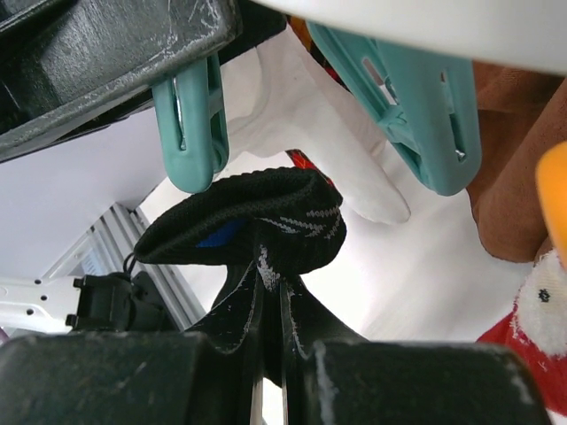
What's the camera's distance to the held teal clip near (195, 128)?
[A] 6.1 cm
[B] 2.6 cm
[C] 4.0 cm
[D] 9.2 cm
D
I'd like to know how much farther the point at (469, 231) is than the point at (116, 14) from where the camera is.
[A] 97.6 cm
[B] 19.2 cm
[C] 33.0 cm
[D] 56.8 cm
C
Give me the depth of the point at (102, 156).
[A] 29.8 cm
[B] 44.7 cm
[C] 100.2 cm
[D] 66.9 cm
D
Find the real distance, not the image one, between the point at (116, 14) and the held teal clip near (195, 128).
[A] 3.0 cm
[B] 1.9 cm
A
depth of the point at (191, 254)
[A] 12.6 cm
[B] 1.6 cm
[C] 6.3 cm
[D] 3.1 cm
A
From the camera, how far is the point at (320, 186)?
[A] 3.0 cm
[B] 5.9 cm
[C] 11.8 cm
C
